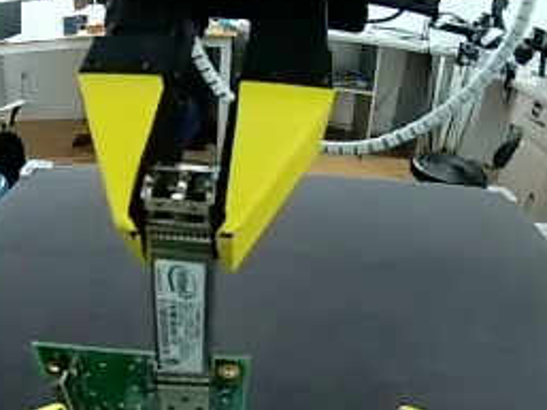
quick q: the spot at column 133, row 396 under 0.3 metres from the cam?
yes
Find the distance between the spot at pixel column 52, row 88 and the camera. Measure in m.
about 2.75 metres
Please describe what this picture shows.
A gripper with yellow fingers holds a slender, Intel-labelled module at a green circuit board above a dark grey work surface, with a cluttered workspace in the background.
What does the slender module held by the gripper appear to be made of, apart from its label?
Mostly metal
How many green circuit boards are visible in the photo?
There is one green circuit board visible.
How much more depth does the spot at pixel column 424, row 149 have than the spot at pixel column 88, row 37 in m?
about 0.56 metres
